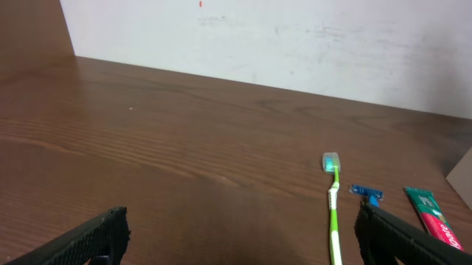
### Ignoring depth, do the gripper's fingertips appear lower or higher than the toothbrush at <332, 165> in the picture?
lower

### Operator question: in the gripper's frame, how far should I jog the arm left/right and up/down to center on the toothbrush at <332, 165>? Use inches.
5.5 inches right, 5.0 inches down

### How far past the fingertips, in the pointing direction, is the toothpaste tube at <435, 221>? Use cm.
13.4 centimeters

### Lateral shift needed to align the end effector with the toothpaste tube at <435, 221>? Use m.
0.233 meters right

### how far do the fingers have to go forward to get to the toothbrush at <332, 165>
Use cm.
22.8 centimeters

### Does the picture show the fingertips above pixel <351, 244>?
yes

